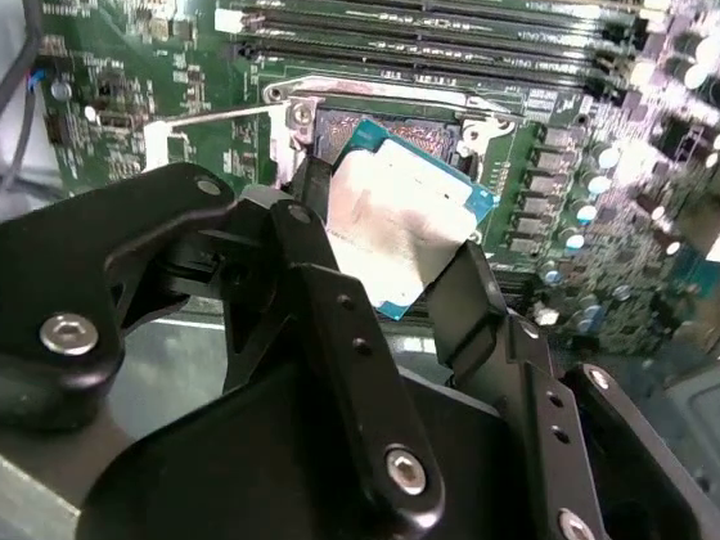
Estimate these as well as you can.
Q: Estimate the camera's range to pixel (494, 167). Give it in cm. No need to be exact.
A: It's roughly 22 centimeters from the lens.
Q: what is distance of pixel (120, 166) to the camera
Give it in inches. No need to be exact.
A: 9 inches from the camera.
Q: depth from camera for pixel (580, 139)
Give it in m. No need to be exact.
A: The depth is 0.21 meters.
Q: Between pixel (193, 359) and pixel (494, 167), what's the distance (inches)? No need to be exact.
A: 7 inches
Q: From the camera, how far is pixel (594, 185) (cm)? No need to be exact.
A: It's 22 centimeters away.
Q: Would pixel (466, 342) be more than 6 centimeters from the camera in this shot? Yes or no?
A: Yes.
